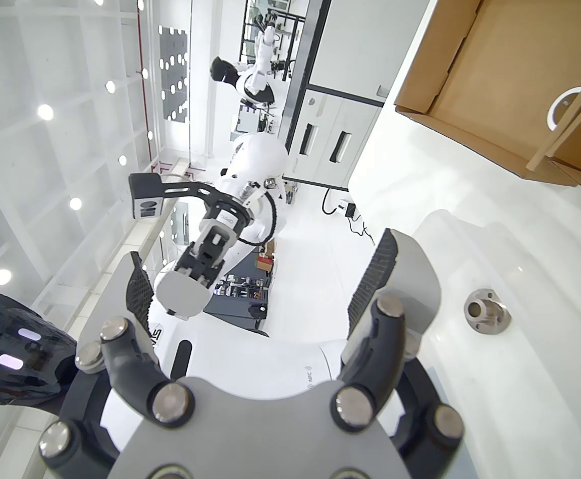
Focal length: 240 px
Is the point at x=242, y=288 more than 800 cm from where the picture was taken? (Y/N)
N

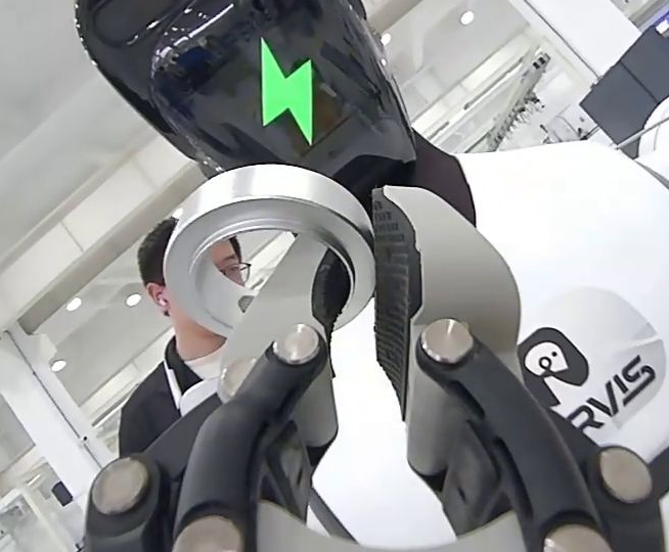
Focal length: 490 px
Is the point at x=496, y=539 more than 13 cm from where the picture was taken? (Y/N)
N

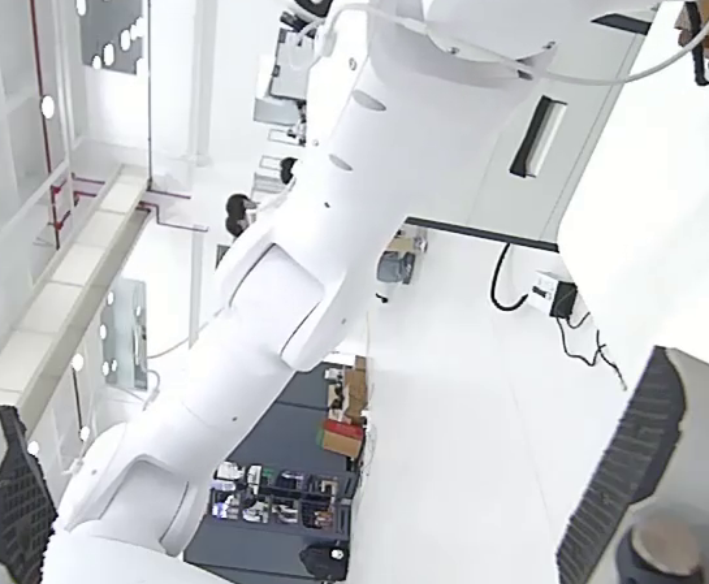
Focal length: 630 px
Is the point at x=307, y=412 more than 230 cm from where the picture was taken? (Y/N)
Y

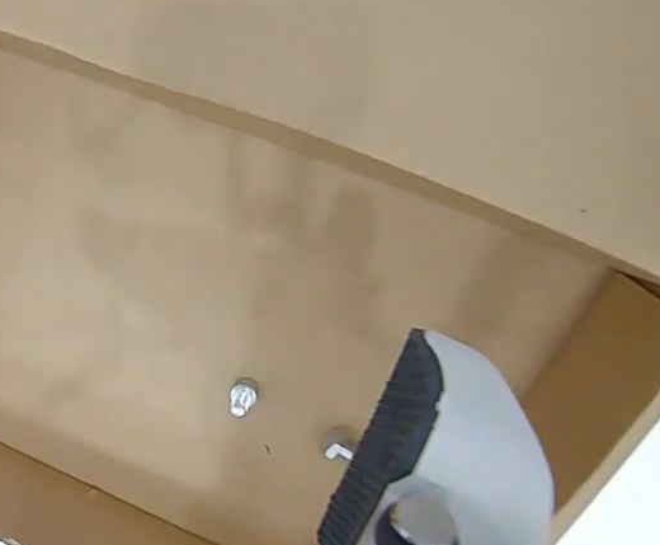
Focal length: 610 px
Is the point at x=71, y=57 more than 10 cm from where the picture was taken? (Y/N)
Y

